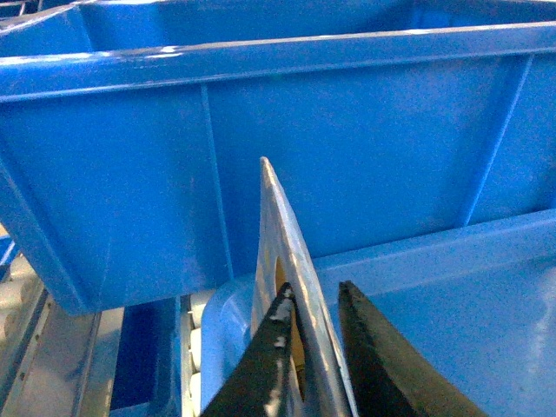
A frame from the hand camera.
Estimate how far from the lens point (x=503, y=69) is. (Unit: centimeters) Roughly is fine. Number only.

20

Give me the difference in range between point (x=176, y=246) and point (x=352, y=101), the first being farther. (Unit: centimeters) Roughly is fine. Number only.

3

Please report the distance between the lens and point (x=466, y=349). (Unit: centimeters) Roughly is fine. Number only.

23

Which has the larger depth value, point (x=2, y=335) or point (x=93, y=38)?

point (x=93, y=38)

